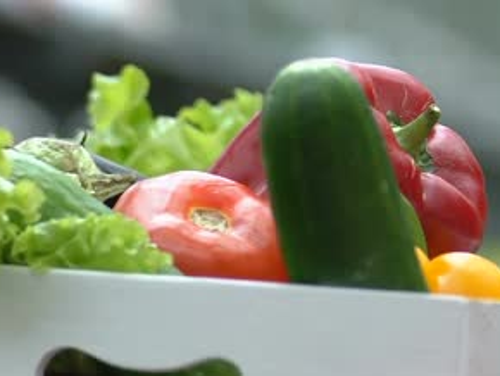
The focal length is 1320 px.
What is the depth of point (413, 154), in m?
1.012
